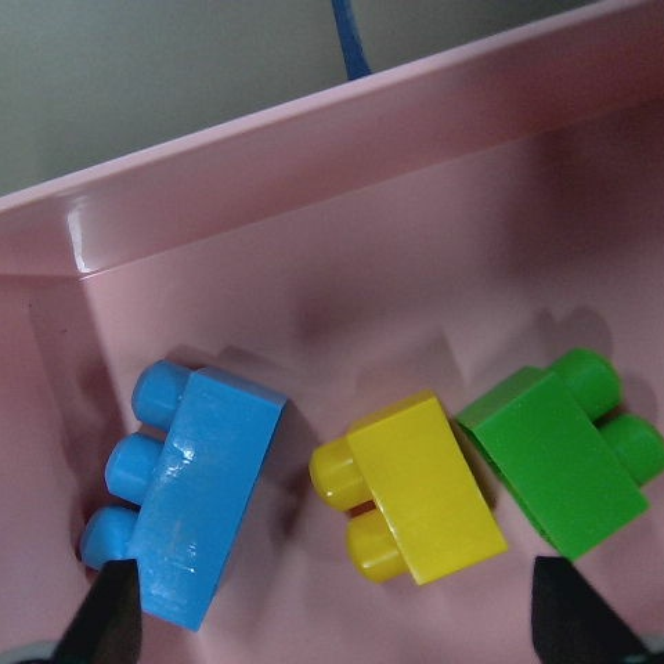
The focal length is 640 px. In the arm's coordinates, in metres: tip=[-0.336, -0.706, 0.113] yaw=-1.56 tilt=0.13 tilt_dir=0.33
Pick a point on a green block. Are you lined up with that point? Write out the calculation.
Green block: at (573, 473)
Spot straight below the gripper: (333, 484)
Offset right in the picture ≈ 0.089 m
Offset up in the picture ≈ 0.005 m
Picture right, in the arm's axes = (cos(yaw), sin(yaw)) = (cos(-1.56), sin(-1.56)) = (0.011, -1.000)
Picture up, in the arm's axes = (-sin(yaw), cos(yaw)) = (1.000, 0.011)
Move = offset right * picture right + offset up * picture up = 0.089 * (0.011, -1.000) + 0.005 * (1.000, 0.011) = (0.006, -0.089) m
Target = tip + move = (-0.336, -0.706) + (0.006, -0.089) = (-0.330, -0.795) m
Distance to move = sqrt(0.006^2 + (-0.089)^2) = 0.089 m
Lined up (within 0.02 m)? 0.089 >= 0.02, so no
